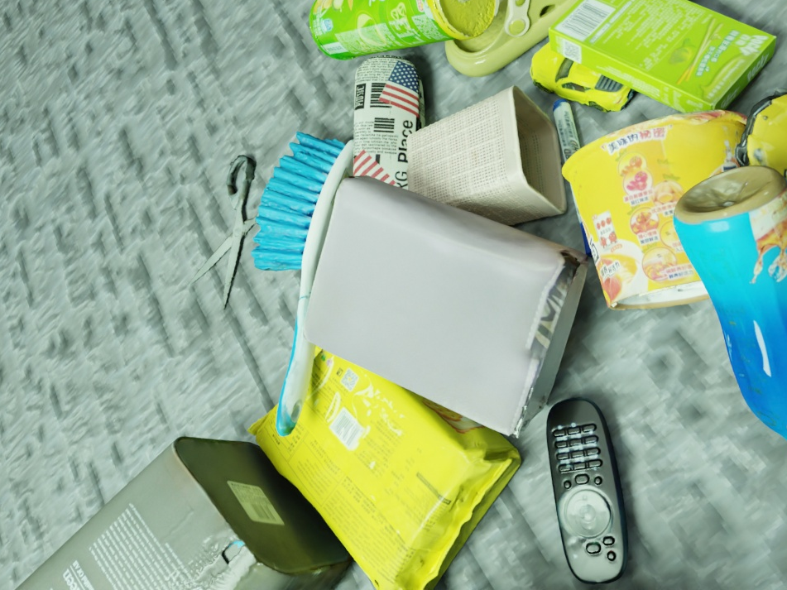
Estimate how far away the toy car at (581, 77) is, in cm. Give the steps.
Endpoints: (532, 57), (624, 107)
True size ≈ 9.0 cm
Apparent size = sqrt((624 - 532)^2 + (107 - 57)^2) = 105 px
Focal length ≈ 760 px
Depth = focal length * true size / apparent size = 760 * 9.0 / 105 = 65.1 cm
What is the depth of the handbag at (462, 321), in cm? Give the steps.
Endpoints: (316, 262), (563, 350)
True size ≈ 20.6 cm
Apparent size = sqrt((563 - 316)^2 + (350 - 262)^2) = 262 px
Depth = focal length * true size / apparent size = 760 * 20.6 / 262 = 59.8 cm
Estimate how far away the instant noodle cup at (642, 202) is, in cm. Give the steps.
Endpoints: (653, 118), (653, 307)
True size ≈ 13.4 cm
Apparent size = 307 - 118 = 189 px
Depth = focal length * true size / apparent size = 760 * 13.4 / 189 = 53.9 cm
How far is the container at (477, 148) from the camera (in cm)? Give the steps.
Endpoints: (407, 159), (561, 159)
True size ≈ 13.2 cm
Apparent size = 561 - 407 = 154 px
Depth = focal length * true size / apparent size = 760 * 13.2 / 154 = 65.1 cm
